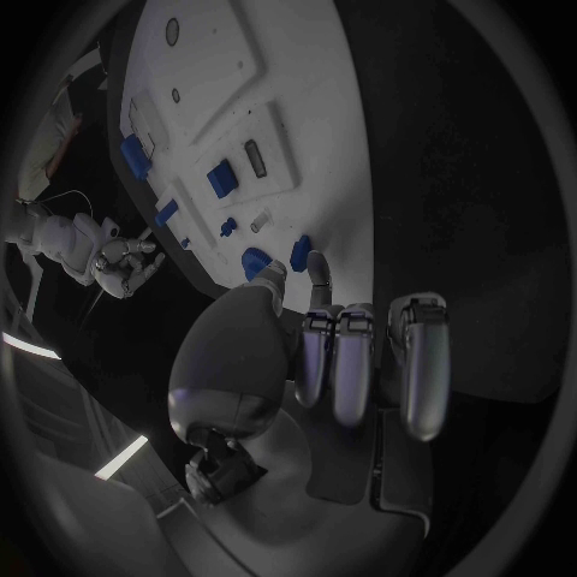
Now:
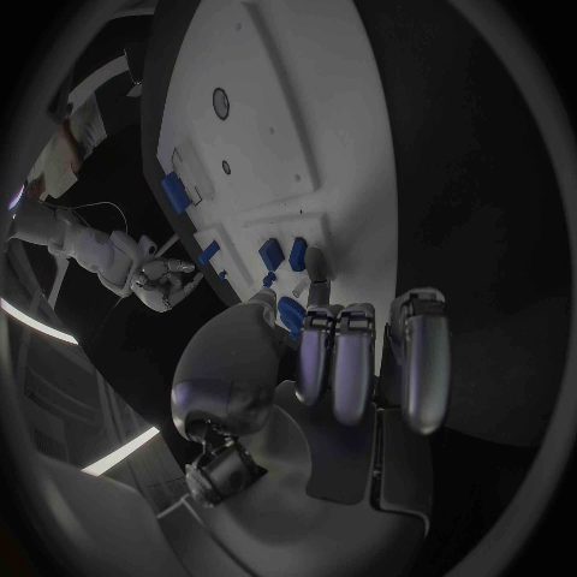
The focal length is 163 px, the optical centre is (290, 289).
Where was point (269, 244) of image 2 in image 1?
[219, 166]
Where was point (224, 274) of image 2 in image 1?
[186, 243]
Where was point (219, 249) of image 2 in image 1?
[177, 208]
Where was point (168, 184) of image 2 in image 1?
[127, 147]
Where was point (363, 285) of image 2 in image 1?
[331, 187]
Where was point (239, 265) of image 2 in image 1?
[199, 221]
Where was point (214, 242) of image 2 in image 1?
[172, 201]
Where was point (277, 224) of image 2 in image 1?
[225, 137]
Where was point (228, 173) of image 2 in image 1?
[178, 101]
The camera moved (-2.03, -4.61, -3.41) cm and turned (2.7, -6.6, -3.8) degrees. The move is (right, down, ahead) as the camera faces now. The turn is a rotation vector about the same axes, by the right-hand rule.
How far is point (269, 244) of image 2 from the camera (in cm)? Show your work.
Match in image 1: (219, 166)
Lens distortion: too large to triangulate
Depth by eye ~ 15.6 cm
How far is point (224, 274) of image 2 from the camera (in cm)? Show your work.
Match in image 1: (186, 243)
Lens distortion: too large to triangulate
Depth by eye ~ 32.5 cm
